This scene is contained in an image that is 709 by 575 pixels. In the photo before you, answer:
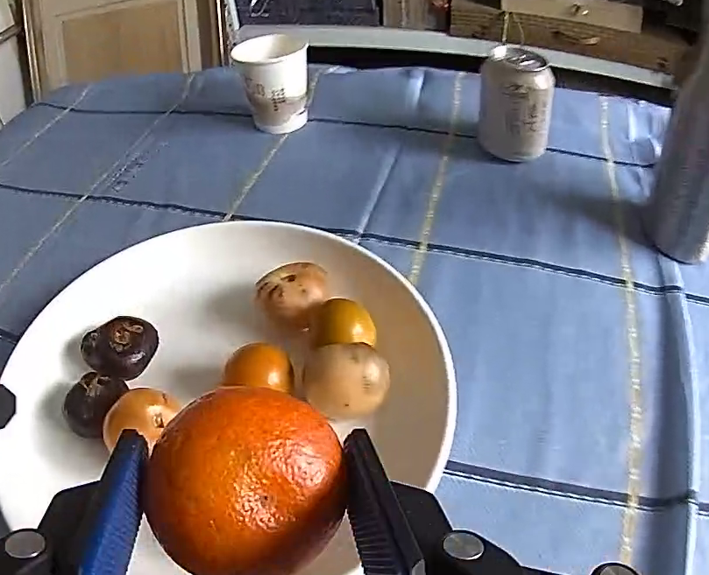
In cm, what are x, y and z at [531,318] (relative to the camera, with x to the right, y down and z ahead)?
(11.6, 1.9, 34.0)

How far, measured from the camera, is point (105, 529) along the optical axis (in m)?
0.077

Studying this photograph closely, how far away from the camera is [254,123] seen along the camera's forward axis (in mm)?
521

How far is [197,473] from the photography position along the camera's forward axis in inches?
3.86

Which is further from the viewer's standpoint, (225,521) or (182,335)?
(182,335)

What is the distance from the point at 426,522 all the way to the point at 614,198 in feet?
1.376

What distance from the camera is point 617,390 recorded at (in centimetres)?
29.8

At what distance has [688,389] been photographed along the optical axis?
0.286 meters

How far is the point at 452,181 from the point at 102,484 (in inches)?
15.69

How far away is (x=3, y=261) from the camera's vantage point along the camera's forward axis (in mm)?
398

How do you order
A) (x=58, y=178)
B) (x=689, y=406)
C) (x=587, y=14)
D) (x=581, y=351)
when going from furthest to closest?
1. (x=587, y=14)
2. (x=58, y=178)
3. (x=581, y=351)
4. (x=689, y=406)

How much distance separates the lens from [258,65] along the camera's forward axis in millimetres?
454

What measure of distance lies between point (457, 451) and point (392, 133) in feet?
1.060

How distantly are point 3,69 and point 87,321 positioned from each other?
1457 mm

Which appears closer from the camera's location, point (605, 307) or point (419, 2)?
point (605, 307)

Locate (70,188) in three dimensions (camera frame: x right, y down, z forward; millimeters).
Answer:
(-273, -100, 470)

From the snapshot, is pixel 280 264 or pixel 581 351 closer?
pixel 581 351

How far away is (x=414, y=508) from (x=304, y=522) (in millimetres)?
24

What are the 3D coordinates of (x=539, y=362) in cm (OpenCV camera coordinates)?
(11.4, 4.4, 31.5)

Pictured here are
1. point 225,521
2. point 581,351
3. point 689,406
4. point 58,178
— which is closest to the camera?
point 225,521

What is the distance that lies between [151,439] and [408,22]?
1.266 m

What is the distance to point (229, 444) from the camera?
3.99 inches

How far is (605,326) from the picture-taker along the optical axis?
333 mm
